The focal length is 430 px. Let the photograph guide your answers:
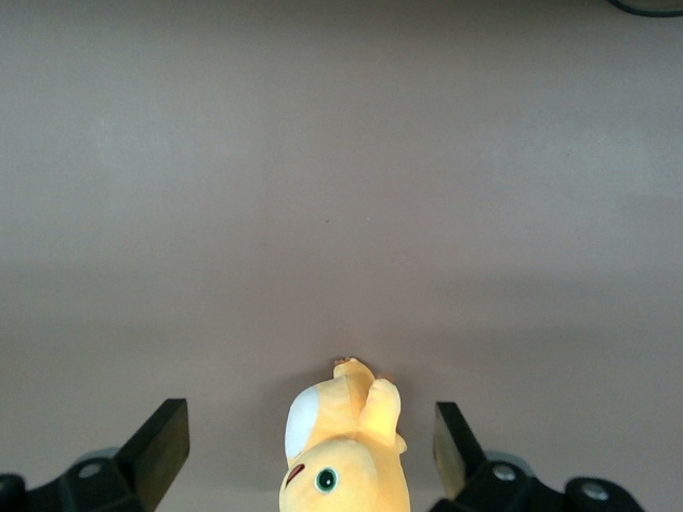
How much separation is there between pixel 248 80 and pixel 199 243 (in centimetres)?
20.1

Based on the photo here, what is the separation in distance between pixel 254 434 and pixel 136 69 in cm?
46.7

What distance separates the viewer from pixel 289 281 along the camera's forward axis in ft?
1.740

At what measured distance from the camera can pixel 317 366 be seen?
541 millimetres

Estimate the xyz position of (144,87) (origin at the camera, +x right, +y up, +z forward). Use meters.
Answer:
(-0.231, 0.198, 0.508)

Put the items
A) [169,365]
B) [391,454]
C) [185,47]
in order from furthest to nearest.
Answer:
[169,365] > [185,47] > [391,454]

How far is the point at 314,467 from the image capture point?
1.419 feet

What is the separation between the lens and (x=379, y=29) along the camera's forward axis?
0.494 m

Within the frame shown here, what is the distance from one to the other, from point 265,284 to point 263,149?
163 millimetres

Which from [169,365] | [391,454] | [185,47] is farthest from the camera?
[169,365]

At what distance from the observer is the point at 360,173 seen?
512mm

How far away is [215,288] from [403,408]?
28.1cm

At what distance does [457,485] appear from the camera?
114 millimetres

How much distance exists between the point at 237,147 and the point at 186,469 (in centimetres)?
44.5

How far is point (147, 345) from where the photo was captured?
548 millimetres

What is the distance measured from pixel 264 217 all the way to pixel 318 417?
0.238 metres

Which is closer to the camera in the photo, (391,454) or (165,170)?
(391,454)

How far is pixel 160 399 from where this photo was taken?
1.956 feet

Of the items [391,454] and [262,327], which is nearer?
[391,454]

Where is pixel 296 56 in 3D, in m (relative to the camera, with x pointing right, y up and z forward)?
(-0.053, 0.231, 0.499)

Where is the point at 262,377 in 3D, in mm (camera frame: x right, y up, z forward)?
(-100, -154, 546)

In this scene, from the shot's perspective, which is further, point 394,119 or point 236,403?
point 236,403

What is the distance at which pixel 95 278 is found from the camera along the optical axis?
1.770 feet
